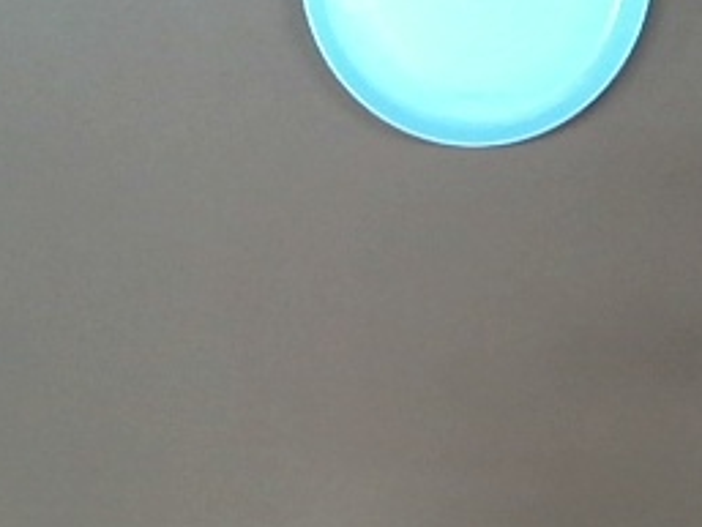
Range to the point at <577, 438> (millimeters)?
616 millimeters.

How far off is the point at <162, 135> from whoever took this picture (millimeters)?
612 millimeters.

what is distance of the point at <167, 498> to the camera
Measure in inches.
26.2 inches.

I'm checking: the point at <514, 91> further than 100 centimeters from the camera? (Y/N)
N.

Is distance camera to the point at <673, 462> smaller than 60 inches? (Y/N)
Y.

